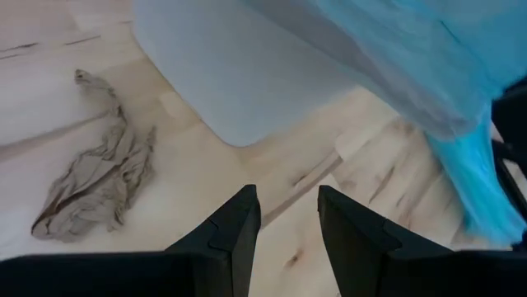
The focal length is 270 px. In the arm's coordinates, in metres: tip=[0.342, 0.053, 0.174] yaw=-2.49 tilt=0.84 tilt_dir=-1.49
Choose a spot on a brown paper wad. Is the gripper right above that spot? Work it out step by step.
Brown paper wad: at (100, 178)
Spot straight below the gripper: (181, 223)
Gap right in the image ~ -0.073 m
Gap up in the image ~ 0.032 m
Image right, in the arm's axes = (cos(yaw), sin(yaw)) = (cos(-2.49), sin(-2.49)) = (-0.795, -0.606)
Image up, in the arm's axes = (-sin(yaw), cos(yaw)) = (0.606, -0.795)
Move = gap right * image right + gap up * image up = -0.073 * (-0.795, -0.606) + 0.032 * (0.606, -0.795) = (0.077, 0.019) m
Target = tip + move = (0.342, 0.053) + (0.077, 0.019) = (0.419, 0.072) m
Distance to move = sqrt(0.077**2 + 0.019**2) = 0.079 m
Lined up (within 0.02 m)? 0.079 >= 0.02, so no
